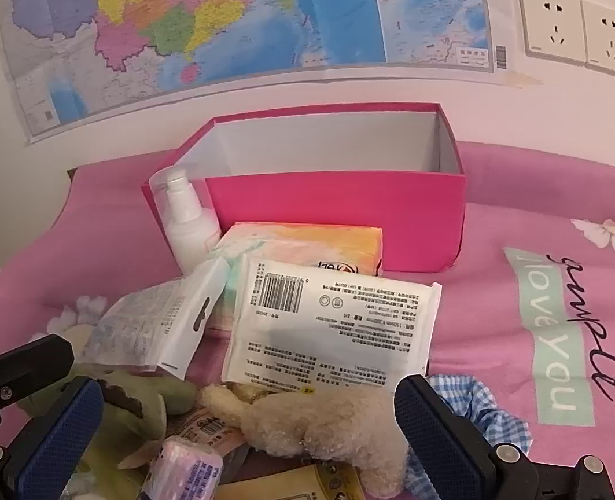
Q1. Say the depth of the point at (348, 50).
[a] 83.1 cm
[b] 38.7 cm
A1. b

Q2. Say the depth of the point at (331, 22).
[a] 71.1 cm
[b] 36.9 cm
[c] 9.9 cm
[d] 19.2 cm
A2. b

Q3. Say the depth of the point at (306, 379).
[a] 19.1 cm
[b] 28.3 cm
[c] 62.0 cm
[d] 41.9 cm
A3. a

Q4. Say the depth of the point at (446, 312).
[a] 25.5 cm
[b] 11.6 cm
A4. a

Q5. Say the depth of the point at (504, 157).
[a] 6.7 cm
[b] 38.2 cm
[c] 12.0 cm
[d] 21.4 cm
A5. b

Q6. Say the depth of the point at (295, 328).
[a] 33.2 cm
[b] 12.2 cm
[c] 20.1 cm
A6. c

